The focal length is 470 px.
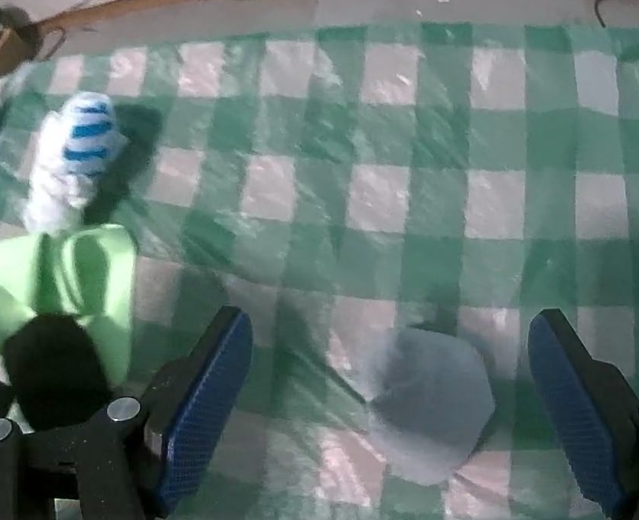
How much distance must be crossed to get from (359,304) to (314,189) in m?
0.064

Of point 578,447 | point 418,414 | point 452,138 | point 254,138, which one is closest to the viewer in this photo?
point 578,447

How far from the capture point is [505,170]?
0.730ft

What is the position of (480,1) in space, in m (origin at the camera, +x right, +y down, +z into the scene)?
(0.265, -0.437, 0.680)

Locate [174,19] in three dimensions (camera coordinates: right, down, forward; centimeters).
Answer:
(-30.9, -46.7, 83.2)

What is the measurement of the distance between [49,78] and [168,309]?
0.206 meters

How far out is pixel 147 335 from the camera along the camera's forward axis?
0.245m

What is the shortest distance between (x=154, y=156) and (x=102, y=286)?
0.272 ft

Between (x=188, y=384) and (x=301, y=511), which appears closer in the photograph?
(x=188, y=384)

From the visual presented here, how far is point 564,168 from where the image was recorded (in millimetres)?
214

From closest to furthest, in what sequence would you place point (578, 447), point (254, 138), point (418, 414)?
point (578, 447) < point (418, 414) < point (254, 138)

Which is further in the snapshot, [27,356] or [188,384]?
[27,356]

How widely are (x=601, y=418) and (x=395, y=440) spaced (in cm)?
12.1

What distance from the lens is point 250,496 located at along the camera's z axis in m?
0.210

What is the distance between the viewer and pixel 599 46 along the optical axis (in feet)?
0.687

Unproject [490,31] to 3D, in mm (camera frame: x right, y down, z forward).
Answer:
(93, -125, 226)

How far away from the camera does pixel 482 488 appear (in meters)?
0.189

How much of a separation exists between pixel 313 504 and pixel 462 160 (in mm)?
186

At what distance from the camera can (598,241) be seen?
0.671 feet

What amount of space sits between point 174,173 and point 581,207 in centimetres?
22.4

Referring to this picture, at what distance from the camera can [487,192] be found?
0.734 ft

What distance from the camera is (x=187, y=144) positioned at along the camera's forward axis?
26.6 cm

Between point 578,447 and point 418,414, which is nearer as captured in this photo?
point 578,447
